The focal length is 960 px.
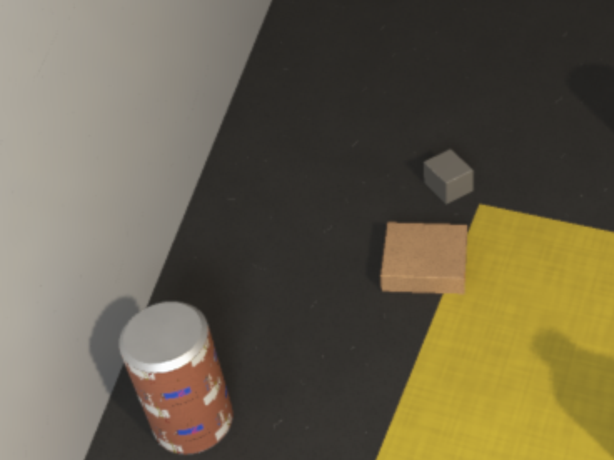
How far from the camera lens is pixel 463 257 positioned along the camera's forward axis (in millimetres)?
881

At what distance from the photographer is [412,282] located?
2.879ft

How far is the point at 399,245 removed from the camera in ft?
2.95

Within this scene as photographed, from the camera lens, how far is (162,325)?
2.416 feet

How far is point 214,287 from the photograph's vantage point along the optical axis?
3.021 feet

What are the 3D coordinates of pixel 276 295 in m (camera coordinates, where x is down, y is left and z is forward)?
(0.062, 0.028, 0.905)

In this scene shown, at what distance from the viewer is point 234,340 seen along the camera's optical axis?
874 millimetres

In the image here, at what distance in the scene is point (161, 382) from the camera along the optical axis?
72.1 centimetres

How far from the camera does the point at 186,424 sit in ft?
2.50

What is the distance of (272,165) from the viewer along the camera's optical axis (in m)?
1.03
